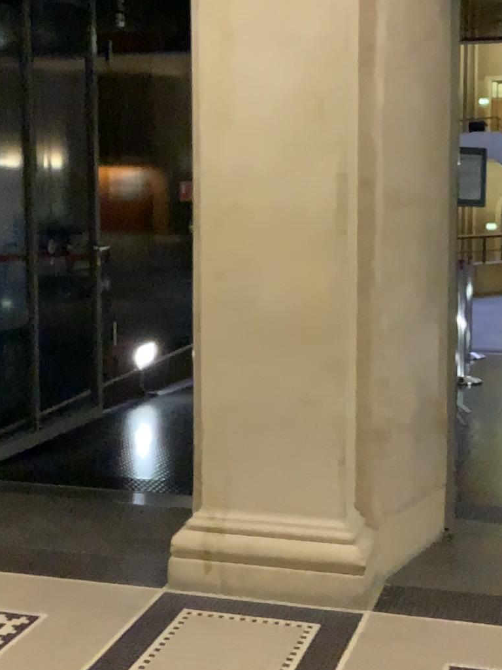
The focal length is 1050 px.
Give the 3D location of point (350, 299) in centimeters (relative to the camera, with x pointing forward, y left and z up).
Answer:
(364, -34, 12)

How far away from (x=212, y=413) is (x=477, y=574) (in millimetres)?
1125

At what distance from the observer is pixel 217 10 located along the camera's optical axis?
11.7 feet

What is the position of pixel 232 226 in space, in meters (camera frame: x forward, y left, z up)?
(3.68, 0.07, 0.38)

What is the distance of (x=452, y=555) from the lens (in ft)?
13.3

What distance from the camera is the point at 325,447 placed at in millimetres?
3689

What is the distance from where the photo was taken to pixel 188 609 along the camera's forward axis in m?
3.61

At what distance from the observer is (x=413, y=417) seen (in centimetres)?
405

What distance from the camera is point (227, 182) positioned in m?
3.66

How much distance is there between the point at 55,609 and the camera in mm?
3648

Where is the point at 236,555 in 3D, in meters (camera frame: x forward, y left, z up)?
(3.80, 0.05, -0.77)

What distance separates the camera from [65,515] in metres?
4.61

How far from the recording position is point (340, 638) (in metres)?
3.38
